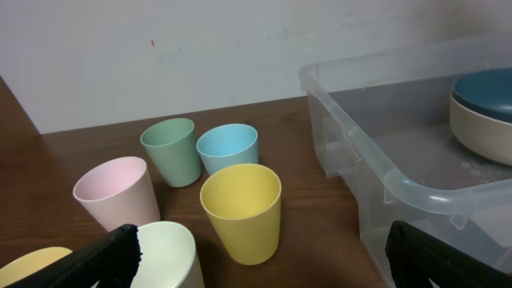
Q: For the yellow cup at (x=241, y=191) to end up at the beige bowl at (x=482, y=132), does it shift right or left?
A: right
Q: For reaching the yellow cup, does the beige bowl at (x=482, y=132) go up or down in the picture?
A: down
Q: Along the gripper's pointing axis, does a displacement of 11 cm bring the fingertips beyond the plane level with the yellow cup? (yes/no)
A: no
